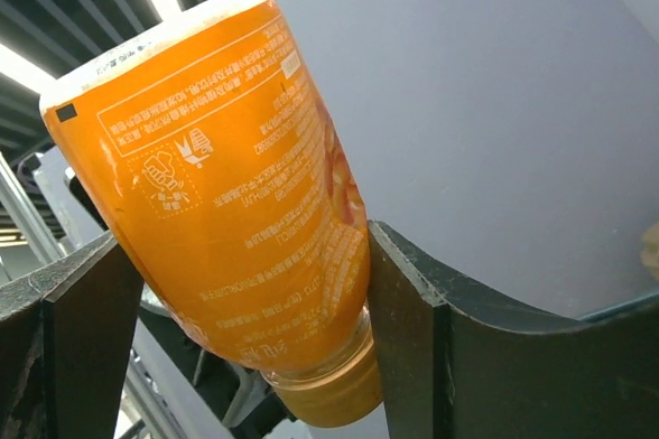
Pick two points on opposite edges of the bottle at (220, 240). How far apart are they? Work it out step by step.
Real span ~ 5.9 cm
Endpoints: (146, 281), (349, 172)
Span in pixels = sqrt((349 - 146)**2 + (281 - 172)**2) = 230 px
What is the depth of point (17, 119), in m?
3.124
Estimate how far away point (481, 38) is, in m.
0.812
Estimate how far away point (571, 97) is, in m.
0.794
